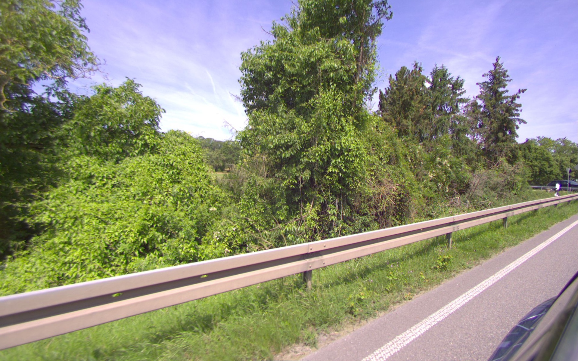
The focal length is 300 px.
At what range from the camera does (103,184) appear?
693 centimetres

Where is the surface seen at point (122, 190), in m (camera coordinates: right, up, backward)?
(-3.71, -0.29, -6.84)

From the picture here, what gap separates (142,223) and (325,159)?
5.00 metres

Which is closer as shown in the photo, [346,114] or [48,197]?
[48,197]

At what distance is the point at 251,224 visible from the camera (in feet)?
29.2

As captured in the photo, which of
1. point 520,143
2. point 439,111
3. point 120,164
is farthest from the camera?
point 520,143

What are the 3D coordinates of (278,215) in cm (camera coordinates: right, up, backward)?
(-17, -99, -793)

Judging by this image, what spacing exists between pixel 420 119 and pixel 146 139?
20435 millimetres

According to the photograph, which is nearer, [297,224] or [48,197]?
[48,197]

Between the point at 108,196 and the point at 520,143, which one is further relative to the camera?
the point at 520,143

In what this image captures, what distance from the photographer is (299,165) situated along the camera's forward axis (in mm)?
7453

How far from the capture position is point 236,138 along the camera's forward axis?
7932mm

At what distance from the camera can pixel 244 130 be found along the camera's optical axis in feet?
25.3

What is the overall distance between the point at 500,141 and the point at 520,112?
110 inches

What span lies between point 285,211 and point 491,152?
2660 centimetres

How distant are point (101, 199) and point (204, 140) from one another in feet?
9.40

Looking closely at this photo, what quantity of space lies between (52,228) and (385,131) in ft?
35.9

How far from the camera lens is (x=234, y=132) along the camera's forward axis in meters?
7.67

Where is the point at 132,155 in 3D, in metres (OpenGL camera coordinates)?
(-3.95, 0.54, -7.74)

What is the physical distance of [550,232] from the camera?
8.49 m

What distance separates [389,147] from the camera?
1177 cm

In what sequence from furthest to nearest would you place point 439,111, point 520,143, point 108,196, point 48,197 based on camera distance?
point 520,143
point 439,111
point 108,196
point 48,197

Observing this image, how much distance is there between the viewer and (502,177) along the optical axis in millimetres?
23602
